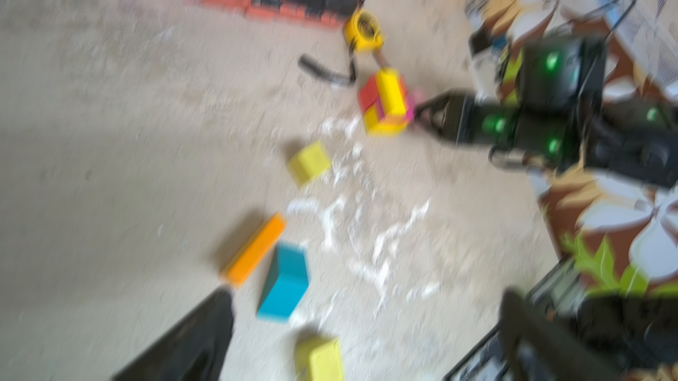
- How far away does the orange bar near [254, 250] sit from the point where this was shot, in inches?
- 8.7 in
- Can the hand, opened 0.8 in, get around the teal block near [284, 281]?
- No
